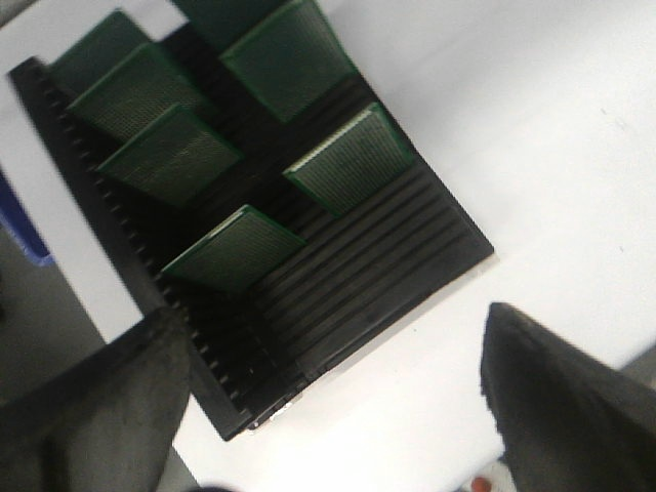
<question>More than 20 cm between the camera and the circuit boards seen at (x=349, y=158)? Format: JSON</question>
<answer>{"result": true}</answer>
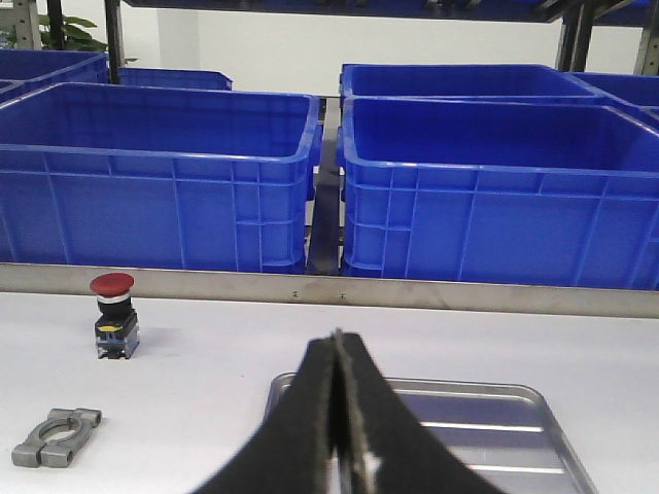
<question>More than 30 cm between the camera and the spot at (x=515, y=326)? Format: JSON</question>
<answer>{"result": true}</answer>
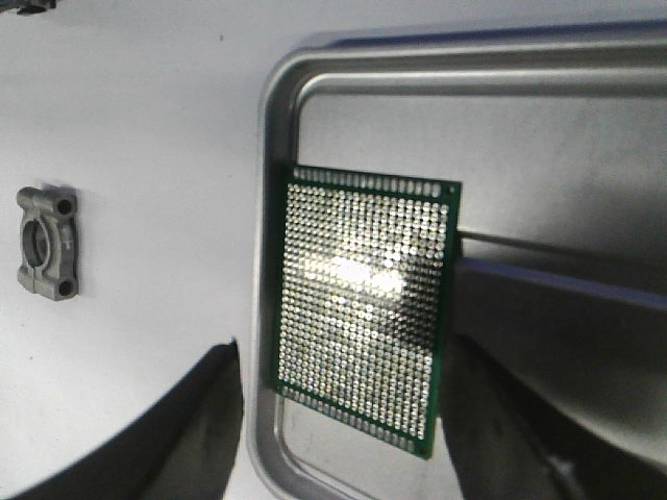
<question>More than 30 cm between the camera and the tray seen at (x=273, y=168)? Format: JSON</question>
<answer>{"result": false}</answer>
